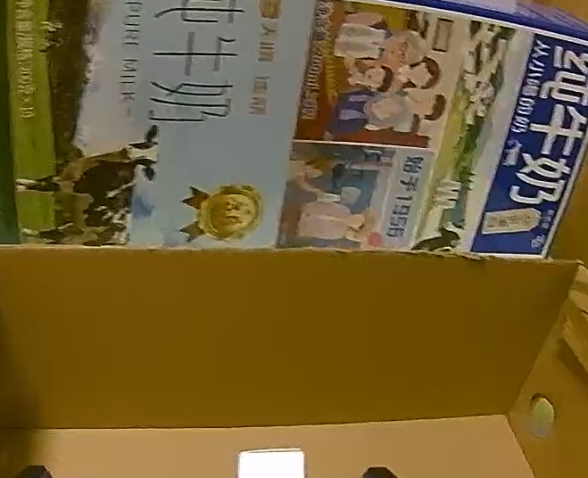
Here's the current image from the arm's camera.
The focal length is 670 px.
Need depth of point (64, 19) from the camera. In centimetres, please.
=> Roughly 33.9cm.
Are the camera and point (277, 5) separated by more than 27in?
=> Nope.
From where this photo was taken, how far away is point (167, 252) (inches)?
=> Roughly 12.0in.
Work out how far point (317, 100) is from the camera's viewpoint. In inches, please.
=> Roughly 18.6in.
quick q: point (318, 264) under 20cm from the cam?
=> Nope.
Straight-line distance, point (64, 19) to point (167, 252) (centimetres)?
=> Roughly 14.9cm.
